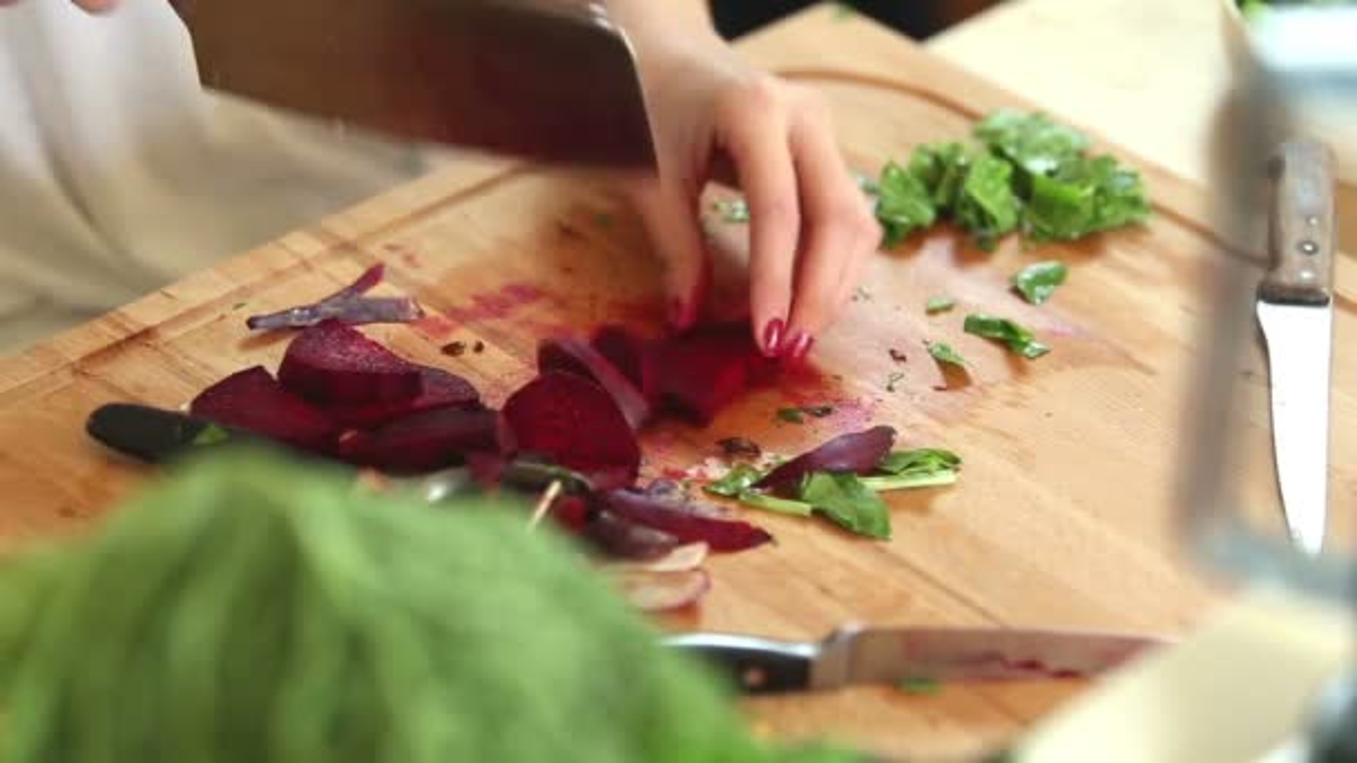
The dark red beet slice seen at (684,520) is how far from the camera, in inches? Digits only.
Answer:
37.5
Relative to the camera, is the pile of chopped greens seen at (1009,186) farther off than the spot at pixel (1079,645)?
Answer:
Yes.
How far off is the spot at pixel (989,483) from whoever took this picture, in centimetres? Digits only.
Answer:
98.8
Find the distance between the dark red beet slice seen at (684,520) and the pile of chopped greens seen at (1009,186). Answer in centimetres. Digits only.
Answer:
25.6
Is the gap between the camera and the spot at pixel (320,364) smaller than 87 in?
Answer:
Yes.
